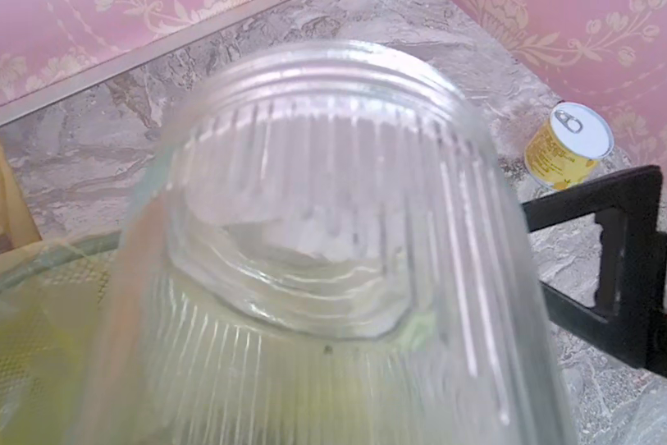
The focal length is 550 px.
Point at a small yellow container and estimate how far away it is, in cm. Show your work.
Position in the image: (575, 139)
Edges: (543, 184), (594, 112)
Span in pixels = √((594 − 543)² + (184 − 112)²) = 88 px
Real span ≈ 9.6 cm
Distance = focal length × real span / span in pixels = 550 × 9.6 / 88 = 60.0 cm
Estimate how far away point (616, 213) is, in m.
0.195
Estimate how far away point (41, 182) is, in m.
0.534
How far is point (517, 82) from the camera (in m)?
0.738
